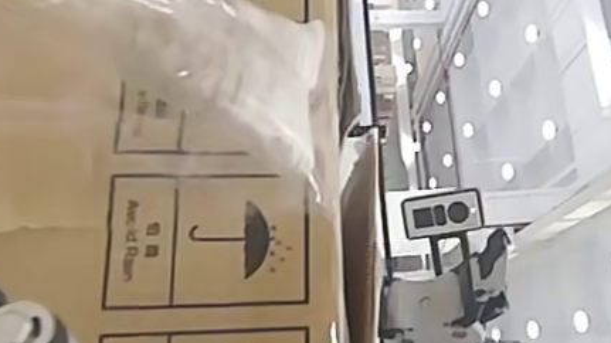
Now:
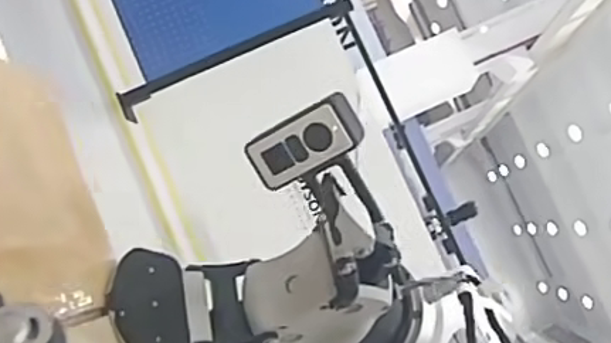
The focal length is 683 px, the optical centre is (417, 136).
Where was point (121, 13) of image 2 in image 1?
hidden
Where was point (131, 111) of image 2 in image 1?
hidden
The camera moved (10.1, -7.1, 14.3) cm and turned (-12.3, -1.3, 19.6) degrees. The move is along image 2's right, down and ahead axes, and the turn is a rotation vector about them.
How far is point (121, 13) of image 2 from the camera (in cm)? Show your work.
Same point in image 1: hidden, so can't triangulate
Depth by eye: about 318.0 cm
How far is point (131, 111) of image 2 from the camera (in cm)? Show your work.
Same point in image 1: hidden, so can't triangulate
Depth by eye: about 310.5 cm
